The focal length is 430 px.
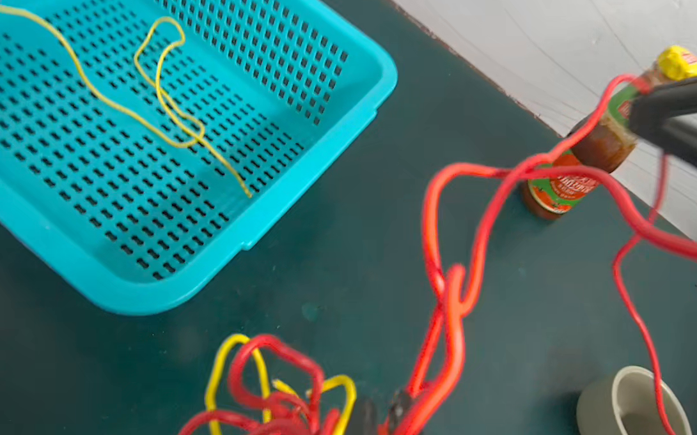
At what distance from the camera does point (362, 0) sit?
555mm

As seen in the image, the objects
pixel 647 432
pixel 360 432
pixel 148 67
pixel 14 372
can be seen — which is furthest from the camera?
pixel 148 67

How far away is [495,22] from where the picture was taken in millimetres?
558

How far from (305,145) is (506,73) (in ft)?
1.143

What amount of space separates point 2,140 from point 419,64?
1.353 feet

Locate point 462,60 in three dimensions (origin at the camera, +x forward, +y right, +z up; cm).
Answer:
(55.0, 15.2, 19.7)

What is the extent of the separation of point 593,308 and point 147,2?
20.51 inches

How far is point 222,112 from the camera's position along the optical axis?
0.399 metres

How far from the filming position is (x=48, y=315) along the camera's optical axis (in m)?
0.289

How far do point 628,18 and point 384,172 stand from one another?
1.103ft

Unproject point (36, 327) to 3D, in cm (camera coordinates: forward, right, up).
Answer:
(28.4, -19.0, -6.2)

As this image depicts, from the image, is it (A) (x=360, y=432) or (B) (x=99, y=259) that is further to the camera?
(B) (x=99, y=259)

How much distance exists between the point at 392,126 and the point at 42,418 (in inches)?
13.85

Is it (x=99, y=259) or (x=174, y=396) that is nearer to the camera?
(x=174, y=396)

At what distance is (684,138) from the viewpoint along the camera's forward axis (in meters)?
0.169

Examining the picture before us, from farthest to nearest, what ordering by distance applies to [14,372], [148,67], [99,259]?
[148,67] > [99,259] > [14,372]

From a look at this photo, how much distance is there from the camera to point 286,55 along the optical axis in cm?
38.3

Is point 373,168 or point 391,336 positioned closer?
point 391,336

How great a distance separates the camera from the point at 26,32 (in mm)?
381

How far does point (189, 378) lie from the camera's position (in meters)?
0.294

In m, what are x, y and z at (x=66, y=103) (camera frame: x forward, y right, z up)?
(0.359, -0.228, 0.088)

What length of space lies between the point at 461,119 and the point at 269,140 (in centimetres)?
22.9

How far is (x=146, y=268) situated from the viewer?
1.055 ft
